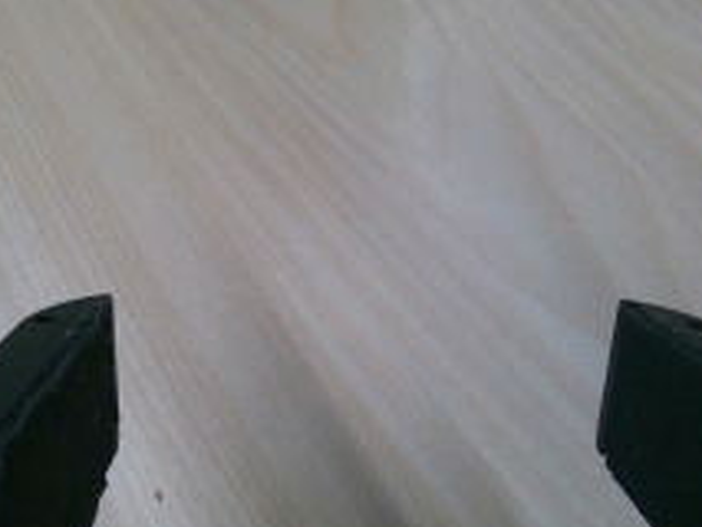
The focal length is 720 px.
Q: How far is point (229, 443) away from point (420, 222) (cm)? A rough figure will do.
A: Roughly 6 cm.
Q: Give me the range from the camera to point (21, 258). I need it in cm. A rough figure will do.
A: Roughly 16 cm.
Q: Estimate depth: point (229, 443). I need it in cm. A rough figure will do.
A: Roughly 14 cm.
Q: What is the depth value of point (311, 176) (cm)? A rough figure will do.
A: Roughly 17 cm.
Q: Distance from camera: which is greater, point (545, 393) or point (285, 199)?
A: Point (285, 199).
